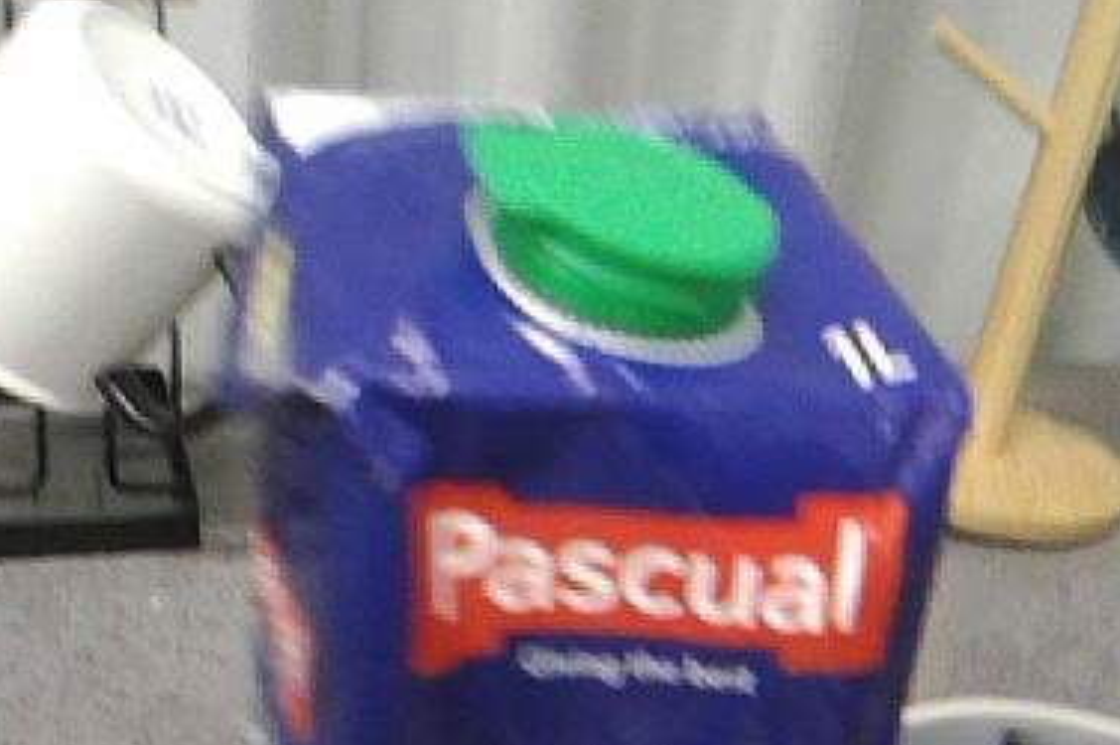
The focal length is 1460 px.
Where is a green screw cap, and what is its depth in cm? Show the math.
Position in the image: (621, 227)
Edges: (486, 190), (767, 270)
Span in the image = sqrt((767 - 486)^2 + (270 - 190)^2) = 292 px
True span: about 3.2 cm
Depth = focal length * true span / span in the image = 1460 * 3.2 / 292 = 16.0 cm
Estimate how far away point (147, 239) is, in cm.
42.1
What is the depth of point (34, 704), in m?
0.41
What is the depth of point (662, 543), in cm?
15.6
